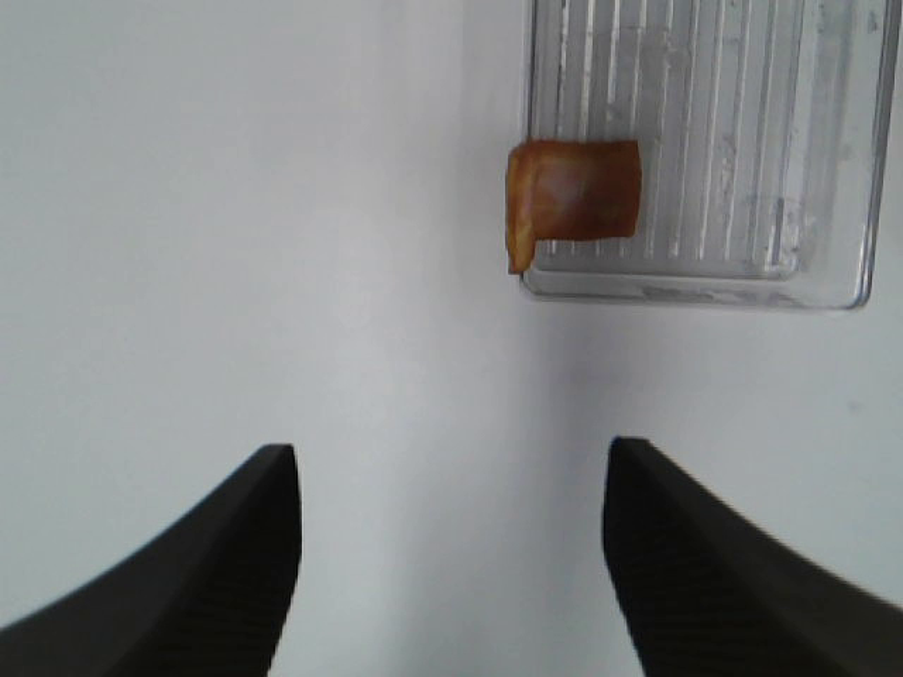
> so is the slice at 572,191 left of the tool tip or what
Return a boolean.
False
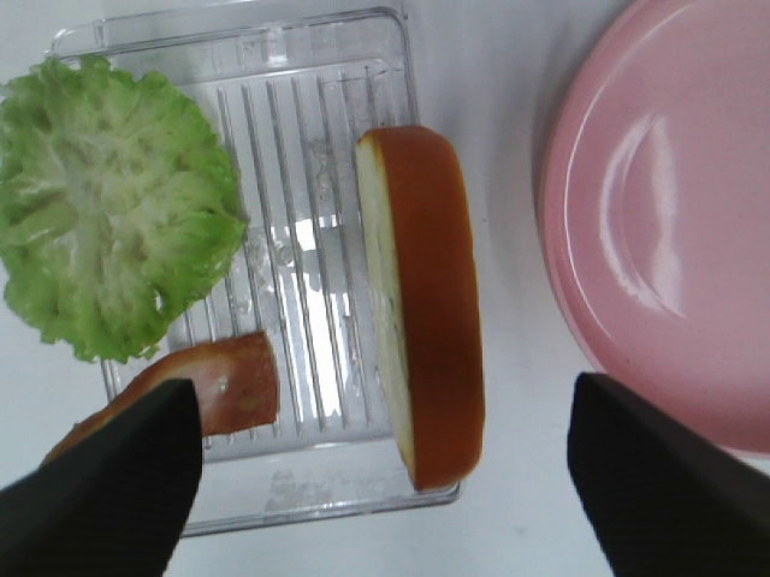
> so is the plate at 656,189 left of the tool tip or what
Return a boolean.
False
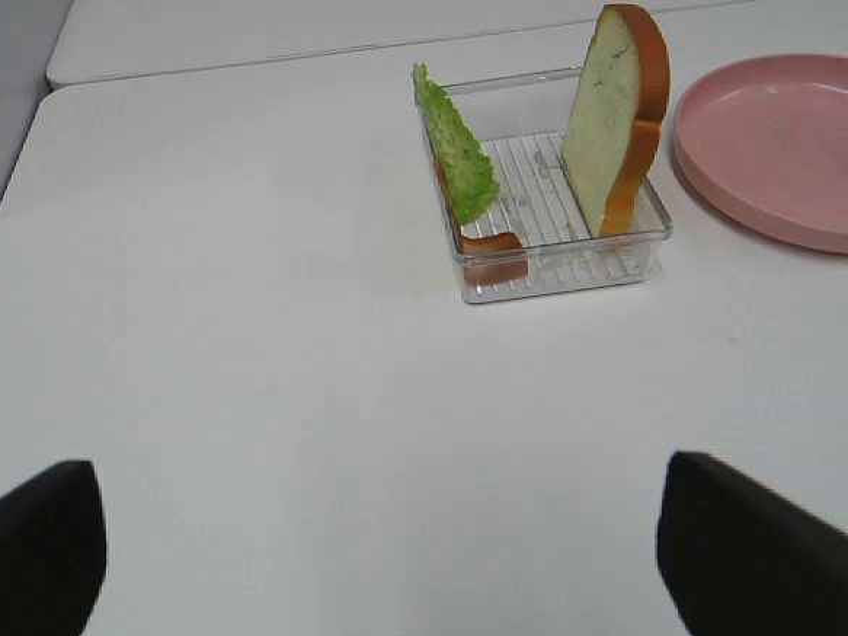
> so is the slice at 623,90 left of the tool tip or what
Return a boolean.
False
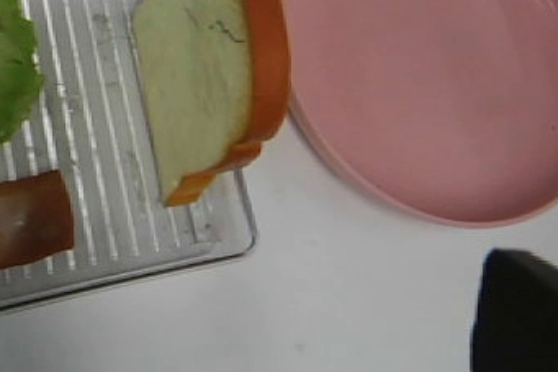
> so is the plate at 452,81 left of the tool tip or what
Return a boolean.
False
